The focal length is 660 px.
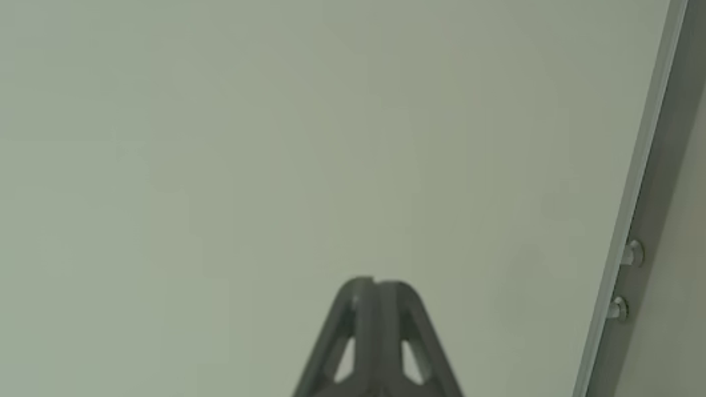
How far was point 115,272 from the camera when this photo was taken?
75.4 cm

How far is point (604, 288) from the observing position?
0.843 meters

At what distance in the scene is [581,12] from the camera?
0.686m

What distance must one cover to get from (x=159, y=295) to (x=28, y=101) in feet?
0.848

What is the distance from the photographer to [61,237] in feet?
2.380

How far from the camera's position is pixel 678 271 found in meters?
0.800

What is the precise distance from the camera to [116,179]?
707 millimetres

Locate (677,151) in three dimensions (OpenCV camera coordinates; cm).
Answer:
(39.7, -5.7, 80.2)

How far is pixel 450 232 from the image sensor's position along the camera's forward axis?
2.571 ft

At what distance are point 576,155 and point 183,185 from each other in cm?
44.6

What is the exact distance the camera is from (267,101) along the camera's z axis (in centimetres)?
69.3

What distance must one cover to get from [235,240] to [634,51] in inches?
19.17

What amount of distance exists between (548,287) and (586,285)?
52 mm

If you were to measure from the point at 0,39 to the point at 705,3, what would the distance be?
73.4cm

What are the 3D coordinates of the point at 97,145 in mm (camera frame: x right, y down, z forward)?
(-267, -54, 690)

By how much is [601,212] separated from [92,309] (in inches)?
24.54

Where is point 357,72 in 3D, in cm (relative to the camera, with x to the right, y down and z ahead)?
(0.5, -13.0, 69.1)

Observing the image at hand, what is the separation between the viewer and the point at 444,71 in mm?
698
